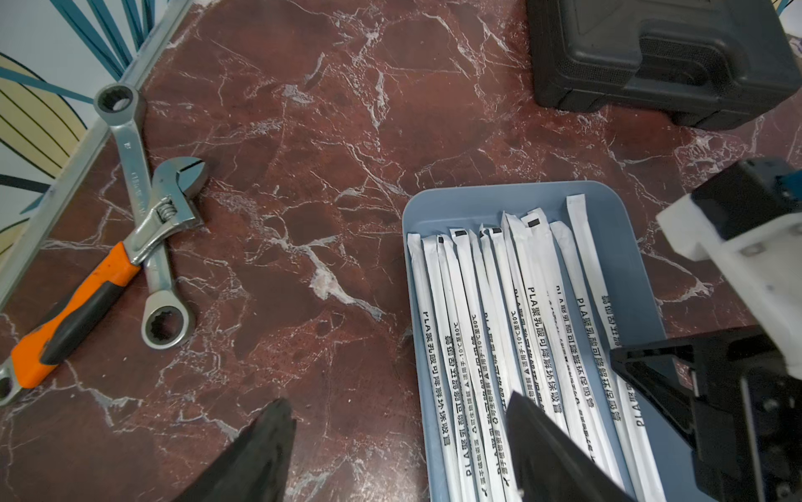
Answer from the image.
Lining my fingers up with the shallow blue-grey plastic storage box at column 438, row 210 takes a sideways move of 33 mm right.
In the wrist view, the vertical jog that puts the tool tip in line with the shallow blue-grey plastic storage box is 7 mm up.
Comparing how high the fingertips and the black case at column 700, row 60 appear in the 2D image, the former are lower.
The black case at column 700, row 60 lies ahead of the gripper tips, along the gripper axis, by 260 mm.
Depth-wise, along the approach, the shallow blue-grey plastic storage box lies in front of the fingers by 165 mm.
